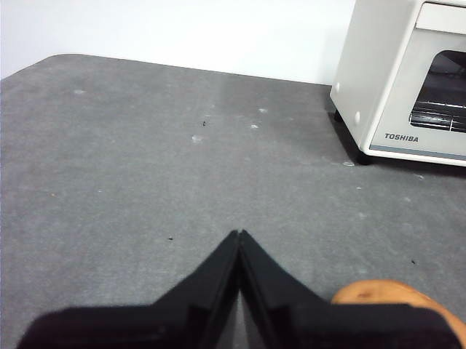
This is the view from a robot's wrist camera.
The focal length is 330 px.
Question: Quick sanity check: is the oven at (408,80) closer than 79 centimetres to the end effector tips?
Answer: yes

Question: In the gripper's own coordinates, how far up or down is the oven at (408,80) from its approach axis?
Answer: 4.1 centimetres up

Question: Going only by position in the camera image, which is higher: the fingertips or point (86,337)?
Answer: the fingertips

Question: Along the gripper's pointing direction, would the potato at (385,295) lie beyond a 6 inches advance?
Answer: no

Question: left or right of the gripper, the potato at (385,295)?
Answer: right

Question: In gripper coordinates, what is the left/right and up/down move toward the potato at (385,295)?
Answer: 9.1 centimetres to the right, 7.3 centimetres down

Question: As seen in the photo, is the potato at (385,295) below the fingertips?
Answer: yes

